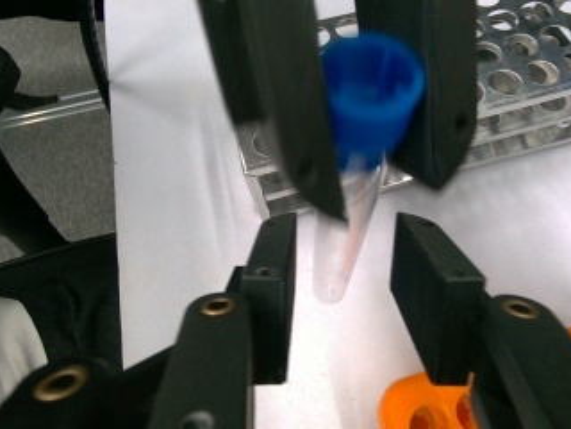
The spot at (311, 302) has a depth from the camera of 247 mm.
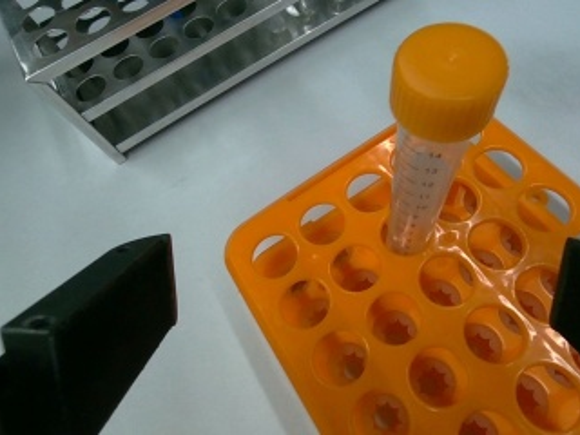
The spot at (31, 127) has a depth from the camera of 293 mm.
